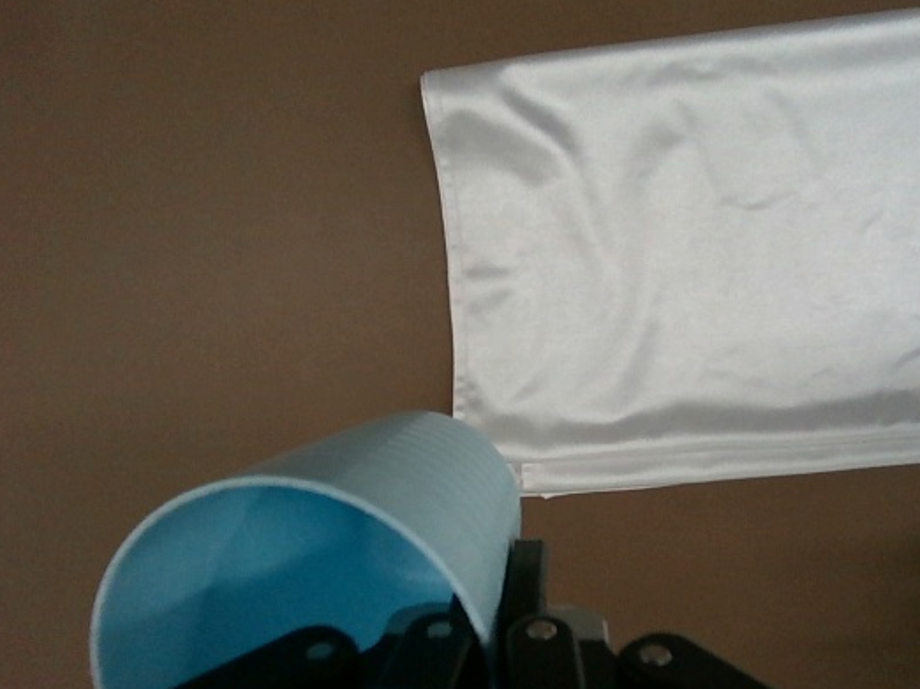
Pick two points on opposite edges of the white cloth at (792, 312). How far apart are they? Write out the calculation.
True span ≈ 35.0 cm
Edges: (764, 28), (808, 470)
Apparent span = √((808 − 764)² + (470 − 28)²) = 444 px
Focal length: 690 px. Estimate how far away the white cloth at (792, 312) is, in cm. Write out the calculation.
Distance = focal length × true span / apparent span = 690 × 35.0 / 444 = 54.4 cm
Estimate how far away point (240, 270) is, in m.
0.572
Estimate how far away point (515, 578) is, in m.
0.140
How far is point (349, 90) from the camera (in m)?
0.557
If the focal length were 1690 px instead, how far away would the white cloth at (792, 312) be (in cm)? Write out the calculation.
Distance = focal length × true span / apparent span = 1690 × 35.0 / 444 = 133.2 cm
